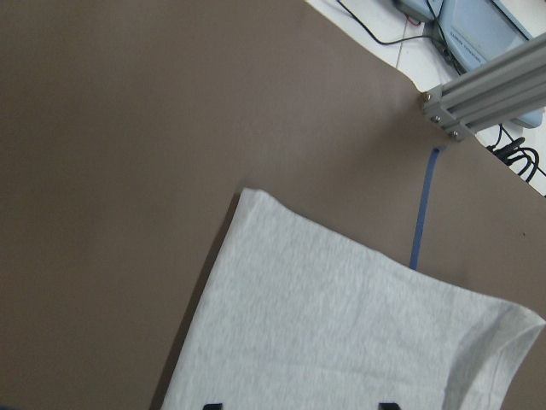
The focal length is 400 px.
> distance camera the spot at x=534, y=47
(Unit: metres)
0.346 m
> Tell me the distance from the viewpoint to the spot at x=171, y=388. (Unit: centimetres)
24.4 cm
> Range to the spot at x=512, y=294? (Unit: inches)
18.3 in
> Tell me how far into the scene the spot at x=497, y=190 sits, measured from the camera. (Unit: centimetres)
49.4 cm
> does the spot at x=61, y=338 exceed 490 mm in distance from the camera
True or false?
false
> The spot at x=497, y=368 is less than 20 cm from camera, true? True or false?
false
